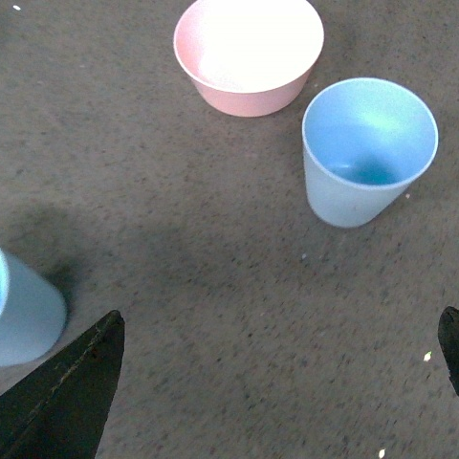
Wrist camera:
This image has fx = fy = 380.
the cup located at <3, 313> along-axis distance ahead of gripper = 71 millimetres
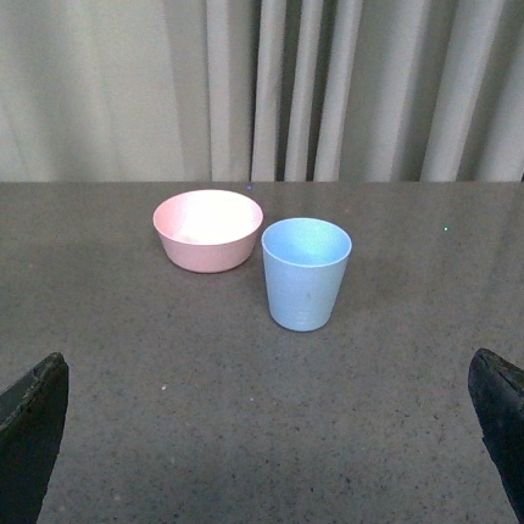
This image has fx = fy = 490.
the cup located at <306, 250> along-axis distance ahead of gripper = 324 millimetres
